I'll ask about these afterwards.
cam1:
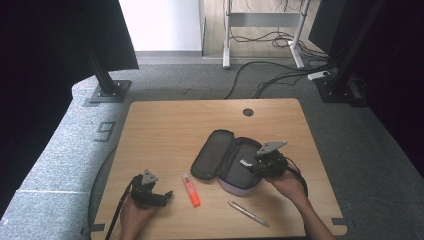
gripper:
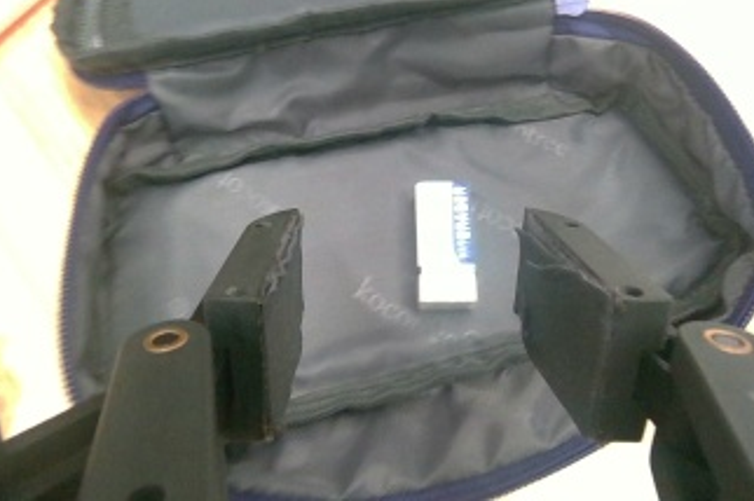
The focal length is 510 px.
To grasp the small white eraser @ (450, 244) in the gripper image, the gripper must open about 0.7 inches.
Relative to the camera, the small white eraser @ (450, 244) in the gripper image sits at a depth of 6.4 inches.
